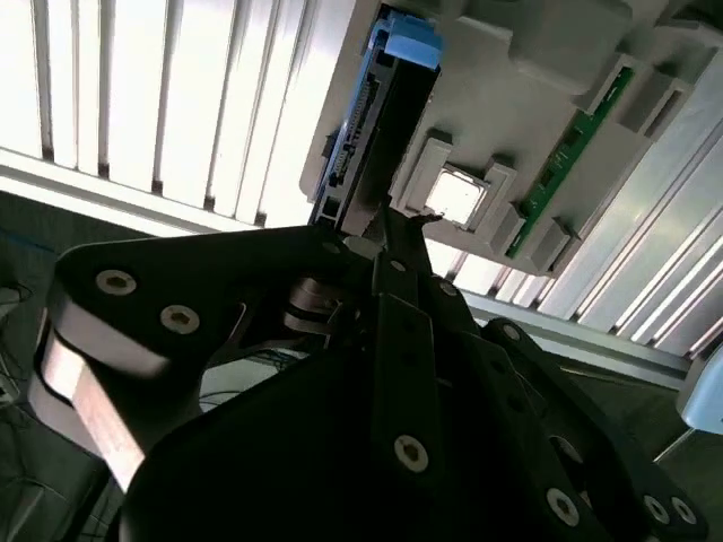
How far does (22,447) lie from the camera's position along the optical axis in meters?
1.83

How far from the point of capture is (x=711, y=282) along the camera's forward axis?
0.36 metres

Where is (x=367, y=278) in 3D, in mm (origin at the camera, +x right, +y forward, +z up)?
(2, 117, -3)

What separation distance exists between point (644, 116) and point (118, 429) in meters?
0.31

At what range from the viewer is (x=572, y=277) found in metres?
0.36

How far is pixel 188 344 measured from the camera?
2.78 inches

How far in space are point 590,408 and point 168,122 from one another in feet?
1.00

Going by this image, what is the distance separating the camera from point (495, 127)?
0.29 meters

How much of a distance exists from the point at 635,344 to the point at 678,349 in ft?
0.13

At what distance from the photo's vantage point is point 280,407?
71mm

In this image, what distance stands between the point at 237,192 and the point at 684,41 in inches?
11.87

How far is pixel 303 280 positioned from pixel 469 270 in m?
0.27

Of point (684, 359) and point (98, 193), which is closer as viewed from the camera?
point (98, 193)

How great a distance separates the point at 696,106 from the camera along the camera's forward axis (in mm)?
284

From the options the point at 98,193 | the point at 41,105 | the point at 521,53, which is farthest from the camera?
the point at 98,193

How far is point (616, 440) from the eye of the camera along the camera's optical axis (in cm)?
9.2

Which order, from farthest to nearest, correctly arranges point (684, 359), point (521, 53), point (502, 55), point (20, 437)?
point (20, 437) → point (684, 359) → point (502, 55) → point (521, 53)

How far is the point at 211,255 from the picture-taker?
9.2 centimetres

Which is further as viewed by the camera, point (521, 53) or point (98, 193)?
point (98, 193)

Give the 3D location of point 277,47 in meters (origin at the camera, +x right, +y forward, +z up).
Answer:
(-0.052, 0.278, 0.138)

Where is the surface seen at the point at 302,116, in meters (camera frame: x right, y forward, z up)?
(-0.039, 0.300, 0.102)

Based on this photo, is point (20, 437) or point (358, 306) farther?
point (20, 437)

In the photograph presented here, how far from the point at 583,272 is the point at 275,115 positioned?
264 mm
